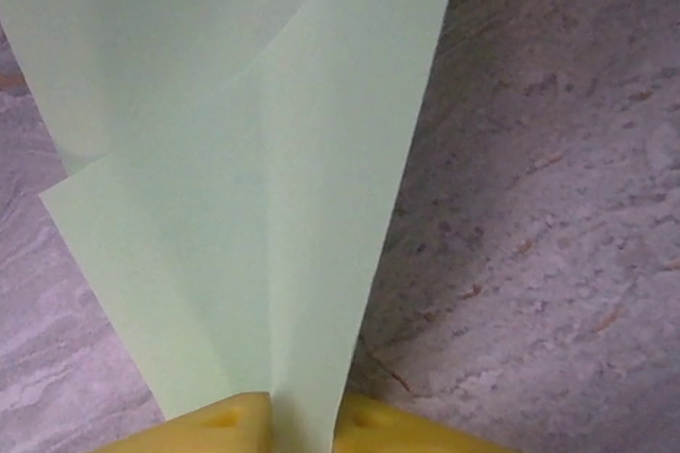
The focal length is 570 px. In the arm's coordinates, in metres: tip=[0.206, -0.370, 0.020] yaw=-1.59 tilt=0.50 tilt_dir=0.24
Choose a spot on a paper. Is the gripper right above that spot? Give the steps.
Paper: at (225, 36)
Where the gripper would land: (293, 423)
Error right in the picture ~ -0.011 m
Error up in the picture ~ 0.065 m
Picture right, in the arm's axes = (cos(yaw), sin(yaw)) = (cos(-1.59), sin(-1.59)) = (-0.019, -1.000)
Picture up, in the arm's axes = (-sin(yaw), cos(yaw)) = (1.000, -0.019)
Move = error right * picture right + error up * picture up = -0.011 * (-0.019, -1.000) + 0.065 * (1.000, -0.019) = (0.065, 0.010) m
Target = tip + move = (0.206, -0.370) + (0.065, 0.010) = (0.271, -0.360) m
Length of the move = sqrt(0.065**2 + 0.010**2) = 0.066 m
Lined up (within 0.02 m)? 0.066 >= 0.02, so no
